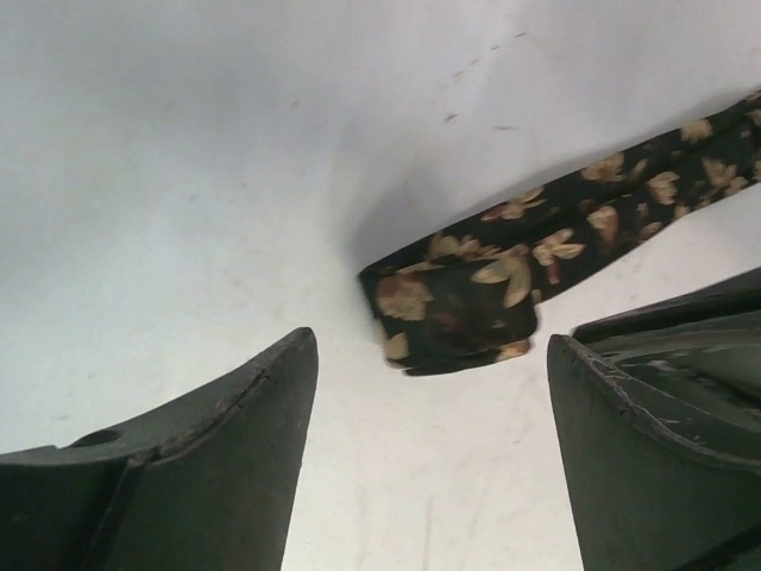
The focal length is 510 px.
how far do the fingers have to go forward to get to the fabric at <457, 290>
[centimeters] The fabric at <457, 290>: 4.1 centimeters.
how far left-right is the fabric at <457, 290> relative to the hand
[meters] 0.010 meters right to line up with the fabric at <457, 290>.
